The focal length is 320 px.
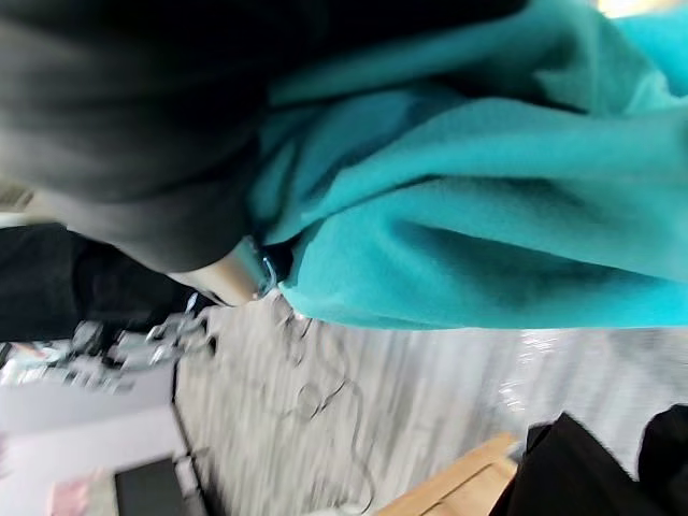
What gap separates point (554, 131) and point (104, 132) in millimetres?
64

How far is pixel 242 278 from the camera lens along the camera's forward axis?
2.66 inches

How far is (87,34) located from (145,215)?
0.025m

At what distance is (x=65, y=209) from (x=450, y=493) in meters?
0.582

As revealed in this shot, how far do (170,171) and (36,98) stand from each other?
15 millimetres

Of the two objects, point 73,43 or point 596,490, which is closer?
point 73,43

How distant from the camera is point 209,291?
2.86 inches

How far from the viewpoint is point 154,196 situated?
47 mm

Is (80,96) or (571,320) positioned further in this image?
(571,320)

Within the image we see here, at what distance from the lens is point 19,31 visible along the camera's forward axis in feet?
0.107

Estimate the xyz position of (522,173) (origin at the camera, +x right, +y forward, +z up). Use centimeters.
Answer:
(3.2, 5.5, 1.6)

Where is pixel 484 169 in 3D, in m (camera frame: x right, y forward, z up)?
(0.025, 0.055, 0.017)

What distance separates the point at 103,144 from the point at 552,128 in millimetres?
65

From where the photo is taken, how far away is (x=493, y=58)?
2.12 inches

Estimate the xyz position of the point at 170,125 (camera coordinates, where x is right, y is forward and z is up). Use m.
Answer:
(-0.020, 0.039, 0.018)

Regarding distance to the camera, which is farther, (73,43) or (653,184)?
(653,184)

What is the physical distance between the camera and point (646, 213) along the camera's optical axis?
5.7cm

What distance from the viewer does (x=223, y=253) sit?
0.198 feet

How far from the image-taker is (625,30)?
68mm

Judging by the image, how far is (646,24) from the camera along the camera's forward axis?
2.78 inches

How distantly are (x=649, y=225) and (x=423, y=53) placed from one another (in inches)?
1.98
